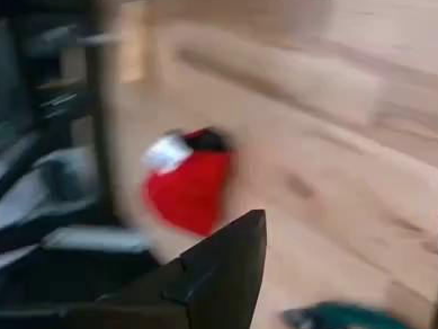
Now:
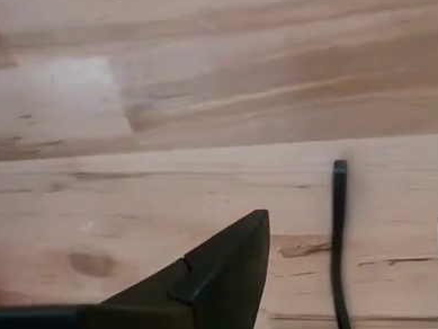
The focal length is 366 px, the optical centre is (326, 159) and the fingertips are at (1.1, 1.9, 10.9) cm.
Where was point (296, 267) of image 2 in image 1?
[427, 259]
